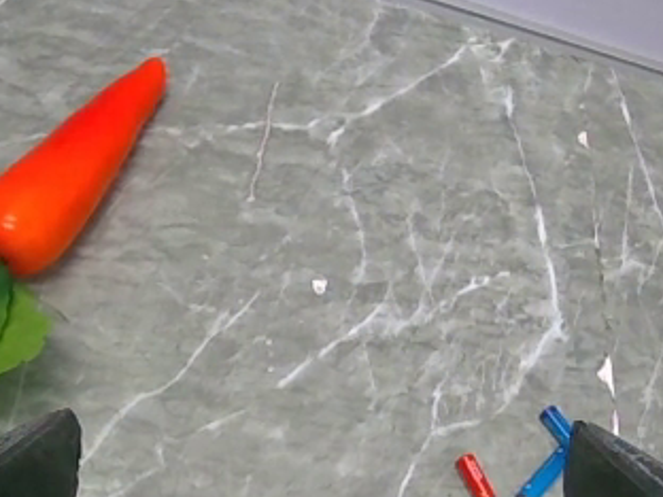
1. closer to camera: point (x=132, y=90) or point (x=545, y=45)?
Point (x=132, y=90).
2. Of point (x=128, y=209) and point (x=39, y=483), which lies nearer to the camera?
Point (x=39, y=483).
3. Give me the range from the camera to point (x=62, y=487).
Around 13.9 centimeters.
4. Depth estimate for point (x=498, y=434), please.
Around 43.6 centimeters.
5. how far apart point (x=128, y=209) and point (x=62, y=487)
Around 33.5 centimeters.
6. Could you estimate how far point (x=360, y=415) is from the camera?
Around 42.2 centimeters.
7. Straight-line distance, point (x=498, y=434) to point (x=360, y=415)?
Around 7.7 centimeters.
